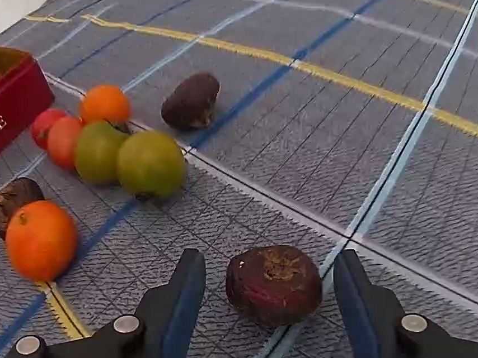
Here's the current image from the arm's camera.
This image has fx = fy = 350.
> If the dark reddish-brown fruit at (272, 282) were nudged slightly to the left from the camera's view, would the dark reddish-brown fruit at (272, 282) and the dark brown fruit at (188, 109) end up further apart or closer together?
closer together
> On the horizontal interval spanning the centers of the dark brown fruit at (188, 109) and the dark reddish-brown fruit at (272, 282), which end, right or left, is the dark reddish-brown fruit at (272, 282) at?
right
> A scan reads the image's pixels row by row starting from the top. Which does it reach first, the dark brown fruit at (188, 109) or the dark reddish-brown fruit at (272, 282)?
the dark brown fruit
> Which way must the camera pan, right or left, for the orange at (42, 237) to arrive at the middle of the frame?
left
